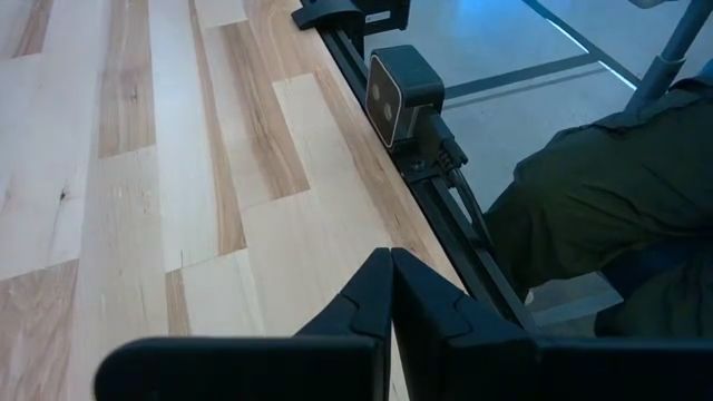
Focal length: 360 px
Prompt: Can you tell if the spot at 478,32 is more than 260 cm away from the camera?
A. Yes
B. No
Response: B

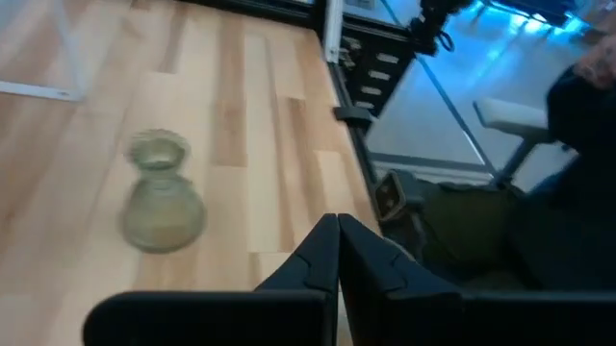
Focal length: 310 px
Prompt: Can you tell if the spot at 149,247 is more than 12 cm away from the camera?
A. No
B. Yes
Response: B

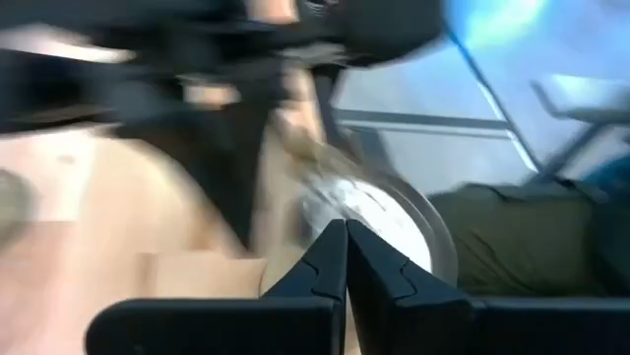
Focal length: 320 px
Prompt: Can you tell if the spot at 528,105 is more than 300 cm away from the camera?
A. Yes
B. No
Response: B

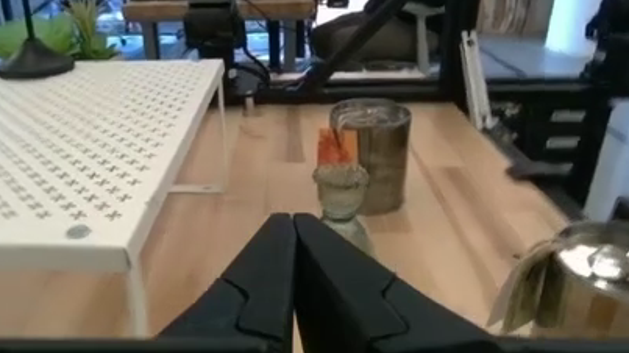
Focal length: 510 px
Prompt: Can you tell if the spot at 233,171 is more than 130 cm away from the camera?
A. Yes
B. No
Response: B

